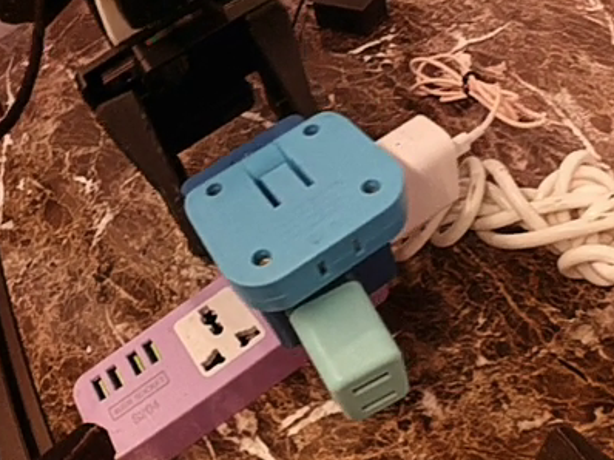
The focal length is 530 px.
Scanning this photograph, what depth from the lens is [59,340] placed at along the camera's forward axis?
0.286 metres

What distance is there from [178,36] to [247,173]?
86 millimetres

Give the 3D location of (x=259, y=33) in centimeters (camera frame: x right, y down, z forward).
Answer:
(-2.1, -8.5, 21.8)

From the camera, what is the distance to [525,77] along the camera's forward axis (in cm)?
33.0

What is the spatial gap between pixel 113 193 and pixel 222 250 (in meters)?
0.218

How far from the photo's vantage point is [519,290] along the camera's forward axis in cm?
24.5

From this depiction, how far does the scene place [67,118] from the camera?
42.0 cm

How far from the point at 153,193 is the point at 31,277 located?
10.1 centimetres

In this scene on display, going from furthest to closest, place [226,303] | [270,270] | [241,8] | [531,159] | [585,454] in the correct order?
[531,159]
[226,303]
[241,8]
[270,270]
[585,454]

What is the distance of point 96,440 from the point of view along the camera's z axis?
0.300 feet

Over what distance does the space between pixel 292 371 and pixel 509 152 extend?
0.581 ft

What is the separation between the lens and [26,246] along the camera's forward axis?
13.30 inches

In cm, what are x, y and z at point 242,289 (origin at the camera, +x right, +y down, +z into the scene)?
(-1.9, 1.7, 15.4)

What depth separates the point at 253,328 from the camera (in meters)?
0.233

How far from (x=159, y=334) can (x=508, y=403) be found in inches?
6.36

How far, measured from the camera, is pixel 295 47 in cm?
22.0

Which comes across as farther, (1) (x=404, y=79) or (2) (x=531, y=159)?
(1) (x=404, y=79)

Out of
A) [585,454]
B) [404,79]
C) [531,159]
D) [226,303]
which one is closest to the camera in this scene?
[585,454]

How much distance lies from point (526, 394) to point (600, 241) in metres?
0.075

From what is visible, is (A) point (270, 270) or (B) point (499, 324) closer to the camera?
(A) point (270, 270)

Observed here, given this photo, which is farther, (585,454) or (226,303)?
(226,303)

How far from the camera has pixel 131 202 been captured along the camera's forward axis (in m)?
0.339

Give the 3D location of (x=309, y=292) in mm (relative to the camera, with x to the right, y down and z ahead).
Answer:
(1, 19, 161)
